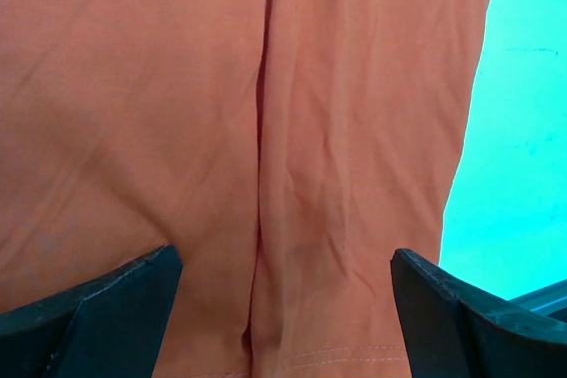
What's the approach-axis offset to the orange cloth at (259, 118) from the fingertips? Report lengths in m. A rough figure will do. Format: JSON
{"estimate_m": 0.04}
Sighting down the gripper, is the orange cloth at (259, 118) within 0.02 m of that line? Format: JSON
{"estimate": false}
